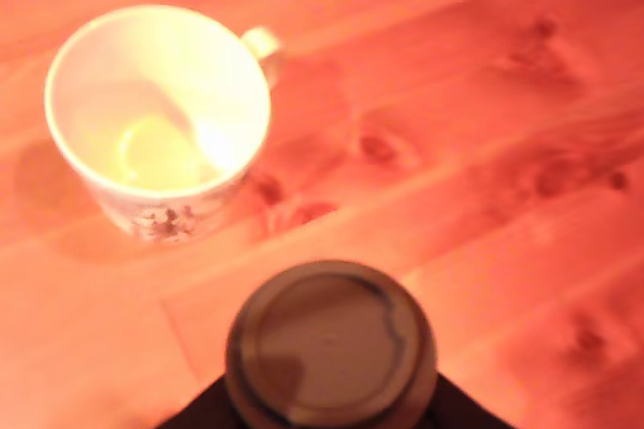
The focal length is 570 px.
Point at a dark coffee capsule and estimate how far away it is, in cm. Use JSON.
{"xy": [332, 357], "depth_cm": 9.6}
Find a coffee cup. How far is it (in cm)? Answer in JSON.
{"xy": [158, 111], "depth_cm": 28.8}
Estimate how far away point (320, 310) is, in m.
0.100
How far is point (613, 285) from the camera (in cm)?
32.2
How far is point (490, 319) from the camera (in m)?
0.302
